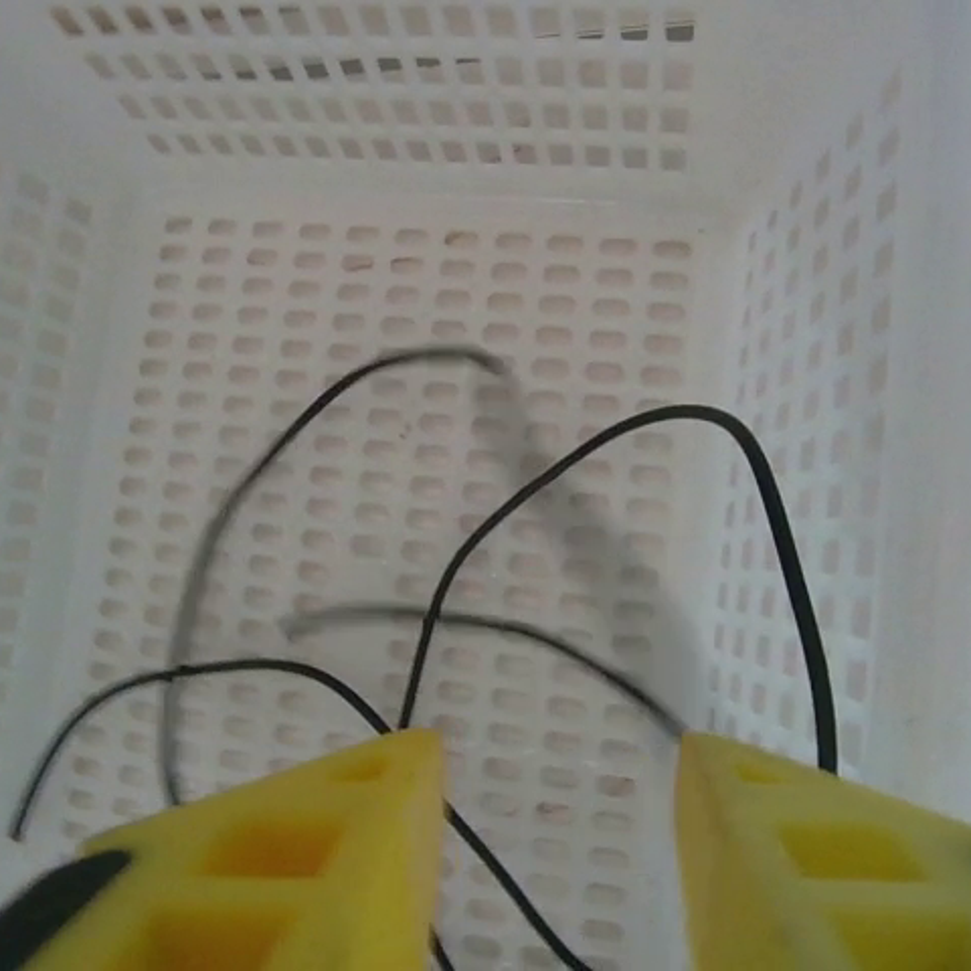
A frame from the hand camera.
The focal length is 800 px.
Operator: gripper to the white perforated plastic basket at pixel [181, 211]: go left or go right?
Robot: left
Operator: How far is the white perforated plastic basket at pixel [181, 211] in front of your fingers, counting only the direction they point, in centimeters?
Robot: 19.3
